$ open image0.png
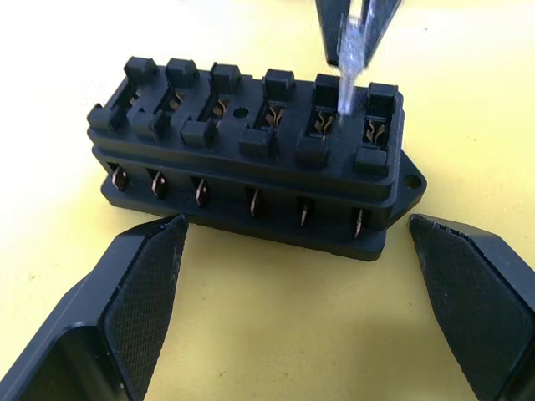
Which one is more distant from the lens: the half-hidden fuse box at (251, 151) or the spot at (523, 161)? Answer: spot at (523, 161)
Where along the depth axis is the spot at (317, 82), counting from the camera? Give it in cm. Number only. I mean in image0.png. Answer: 9.0
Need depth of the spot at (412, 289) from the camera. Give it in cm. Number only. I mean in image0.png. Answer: 9.4
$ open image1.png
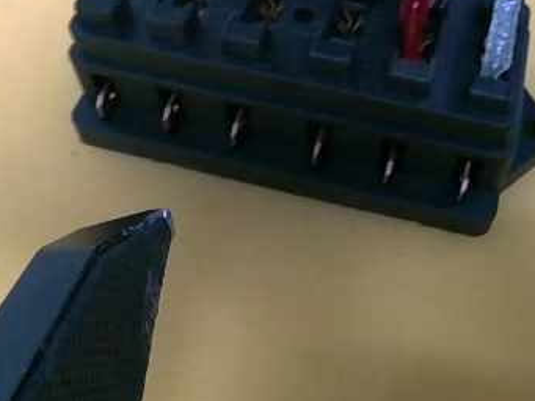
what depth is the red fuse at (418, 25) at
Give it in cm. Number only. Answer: 11.5
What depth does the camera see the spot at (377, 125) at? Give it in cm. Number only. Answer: 11.6
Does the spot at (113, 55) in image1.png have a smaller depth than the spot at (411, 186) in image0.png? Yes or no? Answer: no
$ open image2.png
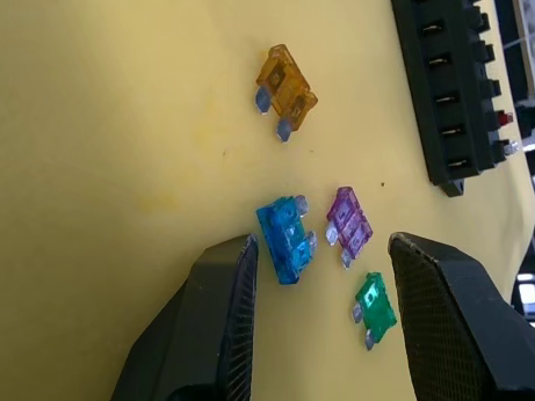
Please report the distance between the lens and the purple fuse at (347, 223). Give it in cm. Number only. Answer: 13.5
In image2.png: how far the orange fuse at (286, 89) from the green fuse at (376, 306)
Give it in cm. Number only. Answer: 7.1
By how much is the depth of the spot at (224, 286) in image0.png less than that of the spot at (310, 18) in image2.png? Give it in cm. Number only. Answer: 4.3
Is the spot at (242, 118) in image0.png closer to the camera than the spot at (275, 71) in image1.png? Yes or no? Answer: yes
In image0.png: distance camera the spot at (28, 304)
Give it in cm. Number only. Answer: 9.8
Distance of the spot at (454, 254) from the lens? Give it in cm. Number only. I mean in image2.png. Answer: 7.7
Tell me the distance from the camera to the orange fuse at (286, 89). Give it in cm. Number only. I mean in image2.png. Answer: 11.7
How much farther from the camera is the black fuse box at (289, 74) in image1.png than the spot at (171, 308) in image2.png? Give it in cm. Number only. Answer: 4.3
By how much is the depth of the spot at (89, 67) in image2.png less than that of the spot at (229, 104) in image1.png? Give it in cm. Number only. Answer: 4.9
